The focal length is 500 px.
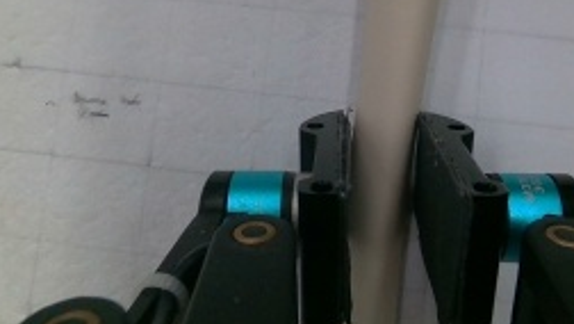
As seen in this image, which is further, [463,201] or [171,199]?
[171,199]

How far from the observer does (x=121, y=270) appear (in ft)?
0.385

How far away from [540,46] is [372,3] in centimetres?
4.3

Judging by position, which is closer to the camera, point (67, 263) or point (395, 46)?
point (395, 46)

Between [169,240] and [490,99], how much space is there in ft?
0.260

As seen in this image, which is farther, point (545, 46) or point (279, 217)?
point (545, 46)

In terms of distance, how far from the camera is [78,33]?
119mm

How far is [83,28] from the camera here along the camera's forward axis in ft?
0.392

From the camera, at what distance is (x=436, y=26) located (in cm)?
10.8

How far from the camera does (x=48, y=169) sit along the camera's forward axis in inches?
4.73

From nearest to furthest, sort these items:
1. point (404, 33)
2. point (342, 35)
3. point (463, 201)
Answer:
point (463, 201) → point (404, 33) → point (342, 35)

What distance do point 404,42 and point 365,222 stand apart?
35 millimetres

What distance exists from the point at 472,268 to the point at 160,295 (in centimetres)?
4.3

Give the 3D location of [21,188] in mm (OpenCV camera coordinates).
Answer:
(-61, 6, 121)

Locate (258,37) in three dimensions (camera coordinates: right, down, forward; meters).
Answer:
(-0.006, -0.029, 0.114)

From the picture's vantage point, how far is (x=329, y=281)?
0.241 feet

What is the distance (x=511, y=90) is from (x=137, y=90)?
85 mm

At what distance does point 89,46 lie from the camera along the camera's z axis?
11.9 cm

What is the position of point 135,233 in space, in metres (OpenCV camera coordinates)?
(-0.034, 0.016, 0.117)

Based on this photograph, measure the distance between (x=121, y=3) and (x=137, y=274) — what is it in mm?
63

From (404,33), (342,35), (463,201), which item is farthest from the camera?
(342,35)

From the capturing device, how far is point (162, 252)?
116mm

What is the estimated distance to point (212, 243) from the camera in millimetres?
69
